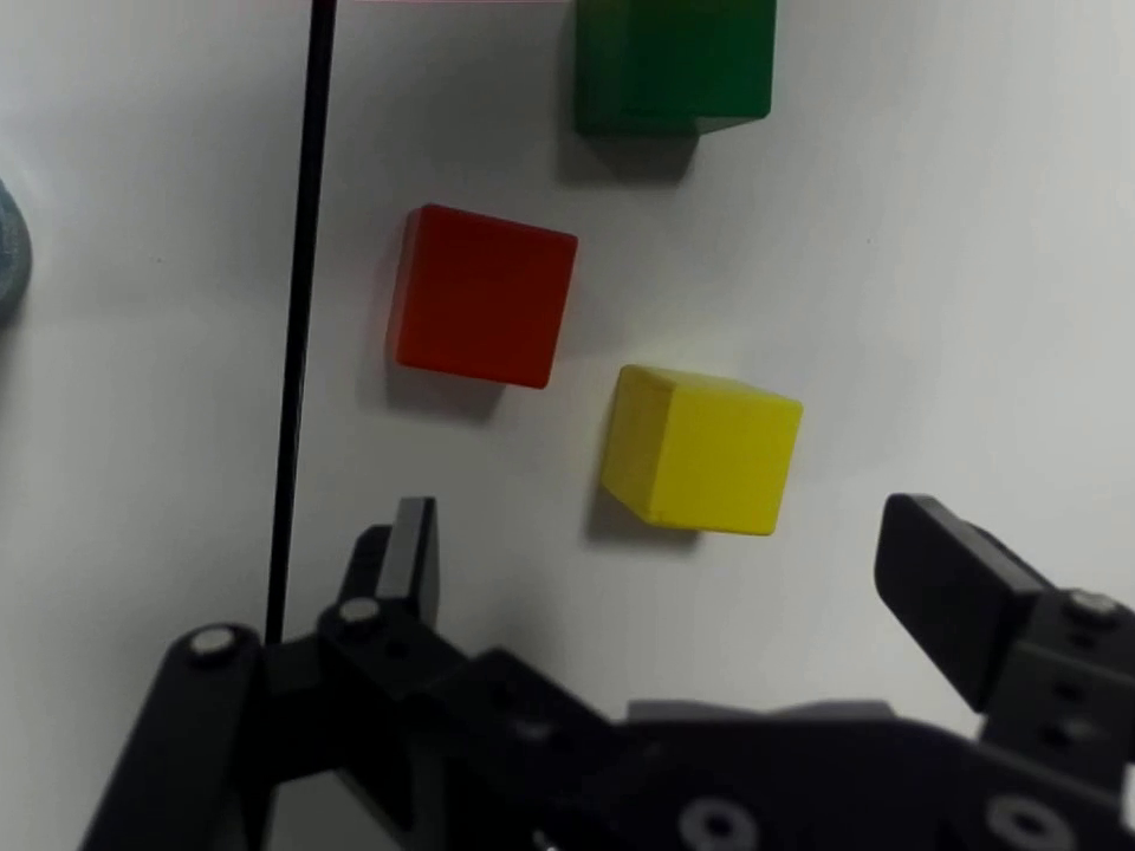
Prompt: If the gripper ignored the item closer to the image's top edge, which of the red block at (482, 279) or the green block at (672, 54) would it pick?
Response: The red block

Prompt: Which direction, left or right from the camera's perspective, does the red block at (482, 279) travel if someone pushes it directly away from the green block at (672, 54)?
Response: Left

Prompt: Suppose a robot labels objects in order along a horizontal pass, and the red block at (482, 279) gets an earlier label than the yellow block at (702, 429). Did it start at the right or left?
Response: Left

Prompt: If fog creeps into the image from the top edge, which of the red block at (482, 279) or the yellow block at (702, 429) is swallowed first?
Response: The red block

